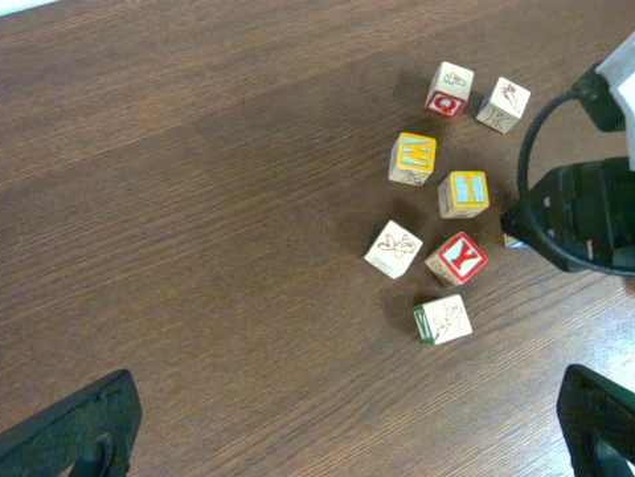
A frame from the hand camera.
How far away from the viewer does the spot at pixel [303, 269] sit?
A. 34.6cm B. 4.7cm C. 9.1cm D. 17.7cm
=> A.
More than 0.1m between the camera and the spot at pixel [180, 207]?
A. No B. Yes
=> B.
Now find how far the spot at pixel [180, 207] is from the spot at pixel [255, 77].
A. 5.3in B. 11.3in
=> A.
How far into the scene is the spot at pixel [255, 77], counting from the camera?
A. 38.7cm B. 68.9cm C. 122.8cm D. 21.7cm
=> A.
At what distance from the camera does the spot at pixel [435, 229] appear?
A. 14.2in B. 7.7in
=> A.
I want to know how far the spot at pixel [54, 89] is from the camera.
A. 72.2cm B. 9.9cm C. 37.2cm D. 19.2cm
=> C.
